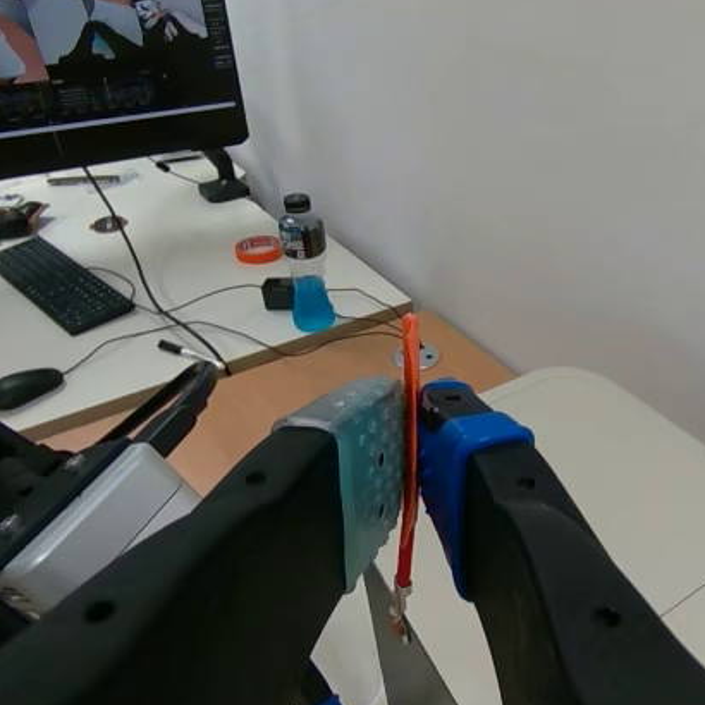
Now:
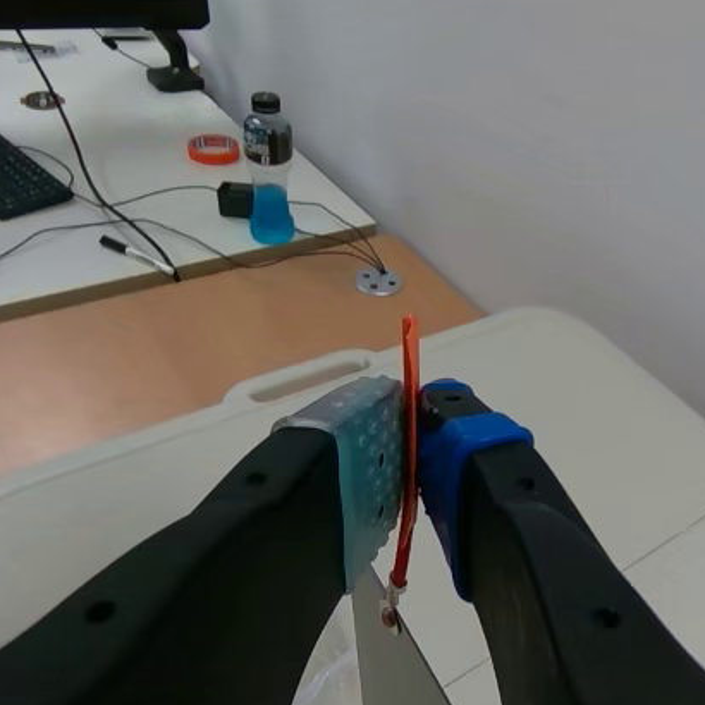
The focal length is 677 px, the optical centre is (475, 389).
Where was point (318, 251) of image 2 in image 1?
[358, 334]
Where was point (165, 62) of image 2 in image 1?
[214, 176]
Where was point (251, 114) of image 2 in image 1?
[285, 214]
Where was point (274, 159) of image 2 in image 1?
[308, 252]
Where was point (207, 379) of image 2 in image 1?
hidden
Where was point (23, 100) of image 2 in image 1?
[92, 226]
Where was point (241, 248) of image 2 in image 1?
[286, 338]
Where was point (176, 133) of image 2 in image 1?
[224, 238]
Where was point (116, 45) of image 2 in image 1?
[168, 168]
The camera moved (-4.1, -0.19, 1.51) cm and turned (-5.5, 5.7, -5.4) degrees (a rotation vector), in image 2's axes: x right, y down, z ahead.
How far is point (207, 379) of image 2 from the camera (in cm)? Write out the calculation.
Match in image 1: hidden, so can't triangulate
Depth by eye ≈ 84.6 cm
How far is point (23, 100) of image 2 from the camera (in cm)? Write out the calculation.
Match in image 1: (92, 226)
Lens distortion: too large to triangulate
Depth by eye ≈ 130.6 cm
